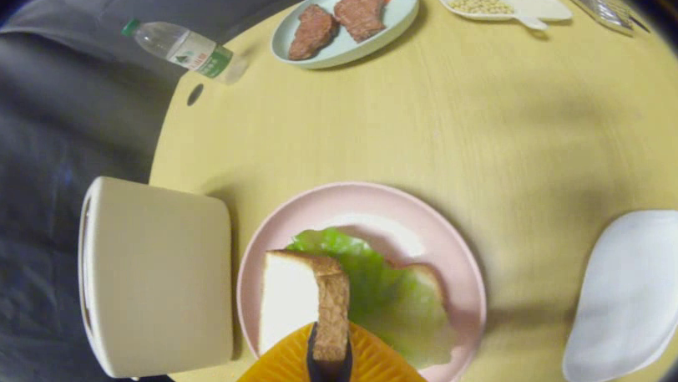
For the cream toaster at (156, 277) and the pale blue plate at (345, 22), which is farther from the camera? the pale blue plate
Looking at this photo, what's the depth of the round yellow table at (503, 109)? 187 millimeters
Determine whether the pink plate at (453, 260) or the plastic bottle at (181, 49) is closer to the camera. the pink plate
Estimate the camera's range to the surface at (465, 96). 206 millimeters
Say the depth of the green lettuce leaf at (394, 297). 163 millimeters
